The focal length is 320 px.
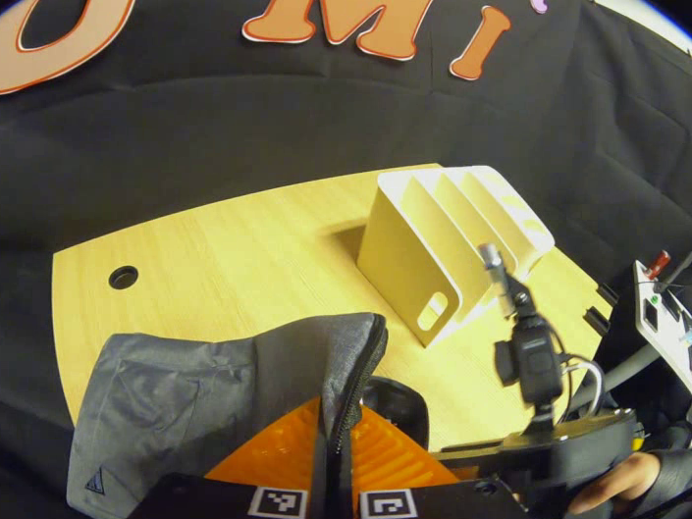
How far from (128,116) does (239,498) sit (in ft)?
1.77

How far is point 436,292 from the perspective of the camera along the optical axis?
42.2cm

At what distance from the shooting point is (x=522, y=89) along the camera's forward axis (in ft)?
2.63

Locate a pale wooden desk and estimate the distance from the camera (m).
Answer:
(252, 255), 0.535 m

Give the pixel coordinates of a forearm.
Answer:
(611, 486)

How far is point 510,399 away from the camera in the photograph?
0.42m

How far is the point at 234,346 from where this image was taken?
1.199 feet

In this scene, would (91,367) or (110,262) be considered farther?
(110,262)

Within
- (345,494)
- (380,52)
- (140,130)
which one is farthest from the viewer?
(380,52)

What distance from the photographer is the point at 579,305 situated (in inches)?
25.41

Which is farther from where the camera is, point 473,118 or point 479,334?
point 473,118

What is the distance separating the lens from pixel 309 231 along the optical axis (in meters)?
0.62

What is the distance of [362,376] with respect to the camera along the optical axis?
0.13m

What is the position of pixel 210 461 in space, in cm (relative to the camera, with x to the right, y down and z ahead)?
(-14.4, 24.5, 24.8)

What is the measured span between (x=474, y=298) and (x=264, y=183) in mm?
497

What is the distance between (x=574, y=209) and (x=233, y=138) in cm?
117.0

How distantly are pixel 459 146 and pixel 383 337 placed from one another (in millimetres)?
963

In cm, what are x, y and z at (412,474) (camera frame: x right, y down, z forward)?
(2.2, 7.6, 7.5)

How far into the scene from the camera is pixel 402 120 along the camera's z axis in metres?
0.69
